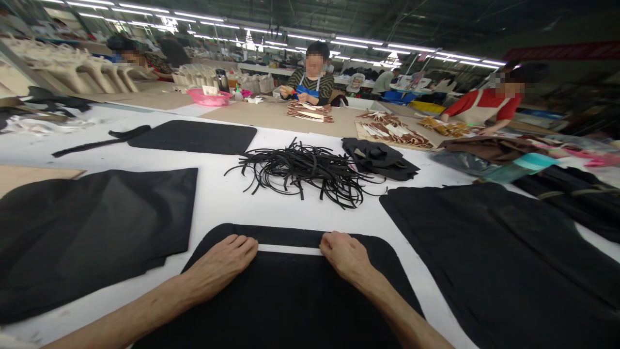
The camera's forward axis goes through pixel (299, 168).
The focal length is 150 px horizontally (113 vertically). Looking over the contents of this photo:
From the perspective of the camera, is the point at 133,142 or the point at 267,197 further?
the point at 133,142

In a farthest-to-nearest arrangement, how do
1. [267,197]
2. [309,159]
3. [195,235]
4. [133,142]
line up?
1. [133,142]
2. [309,159]
3. [267,197]
4. [195,235]

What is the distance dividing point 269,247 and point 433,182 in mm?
716

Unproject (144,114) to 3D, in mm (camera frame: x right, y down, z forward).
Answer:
(-817, -380, 795)

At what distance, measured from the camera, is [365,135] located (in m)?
0.95

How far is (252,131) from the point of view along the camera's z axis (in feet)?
2.55

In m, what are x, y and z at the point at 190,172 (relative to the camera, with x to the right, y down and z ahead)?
(-0.345, 0.017, 0.484)

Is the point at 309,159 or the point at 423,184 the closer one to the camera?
the point at 309,159

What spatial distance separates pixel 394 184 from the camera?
569mm

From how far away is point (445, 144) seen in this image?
2.630 ft

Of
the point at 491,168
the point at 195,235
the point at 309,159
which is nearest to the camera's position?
the point at 195,235

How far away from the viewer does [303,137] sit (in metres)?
0.79

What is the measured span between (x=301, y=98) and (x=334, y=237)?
123.0 cm

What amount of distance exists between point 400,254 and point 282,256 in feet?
0.91

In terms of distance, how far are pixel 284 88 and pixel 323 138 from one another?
73.6cm

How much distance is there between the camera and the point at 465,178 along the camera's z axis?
68.8 centimetres

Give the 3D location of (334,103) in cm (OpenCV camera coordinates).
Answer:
(46.1, -107.2, 186.3)

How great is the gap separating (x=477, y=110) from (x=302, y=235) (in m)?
2.22

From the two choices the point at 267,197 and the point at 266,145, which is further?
the point at 266,145

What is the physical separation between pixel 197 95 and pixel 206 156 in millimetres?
792

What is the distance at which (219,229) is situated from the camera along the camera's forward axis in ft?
1.13

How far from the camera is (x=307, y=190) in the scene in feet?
1.55

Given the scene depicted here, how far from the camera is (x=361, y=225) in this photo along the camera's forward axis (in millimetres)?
397
